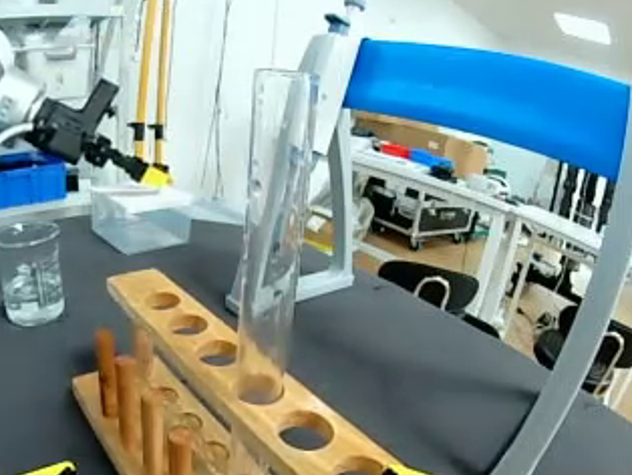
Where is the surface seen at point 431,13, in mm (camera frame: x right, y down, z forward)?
(1322, -2425, 3993)

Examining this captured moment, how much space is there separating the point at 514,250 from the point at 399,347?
5.061 ft

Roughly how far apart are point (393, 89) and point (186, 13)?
242.8 centimetres

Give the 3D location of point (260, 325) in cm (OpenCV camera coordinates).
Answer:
(-2.1, 3.3, 15.7)

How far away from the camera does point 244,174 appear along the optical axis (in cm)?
297.3

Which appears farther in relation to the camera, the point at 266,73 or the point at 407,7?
the point at 407,7

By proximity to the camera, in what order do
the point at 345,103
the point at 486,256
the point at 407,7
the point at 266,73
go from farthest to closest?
the point at 407,7, the point at 486,256, the point at 345,103, the point at 266,73

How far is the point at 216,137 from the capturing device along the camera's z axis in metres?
2.632

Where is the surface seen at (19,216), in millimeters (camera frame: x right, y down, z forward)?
(-1260, -148, 1519)

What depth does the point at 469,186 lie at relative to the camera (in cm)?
185.0

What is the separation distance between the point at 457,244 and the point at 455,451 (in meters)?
3.753

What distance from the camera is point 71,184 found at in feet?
5.376

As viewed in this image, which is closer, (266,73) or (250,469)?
(266,73)

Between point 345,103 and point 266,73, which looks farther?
point 345,103

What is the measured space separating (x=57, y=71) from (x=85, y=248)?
129.5 centimetres

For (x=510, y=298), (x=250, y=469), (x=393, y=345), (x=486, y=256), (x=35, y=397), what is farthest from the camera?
(x=510, y=298)

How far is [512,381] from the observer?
361 mm

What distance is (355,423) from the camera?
277 millimetres

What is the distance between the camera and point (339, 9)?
3112 mm

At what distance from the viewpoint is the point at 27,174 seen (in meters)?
1.355

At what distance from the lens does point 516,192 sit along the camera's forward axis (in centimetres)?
552.1

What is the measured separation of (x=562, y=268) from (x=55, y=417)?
3304mm

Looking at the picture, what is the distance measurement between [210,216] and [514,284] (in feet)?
9.419
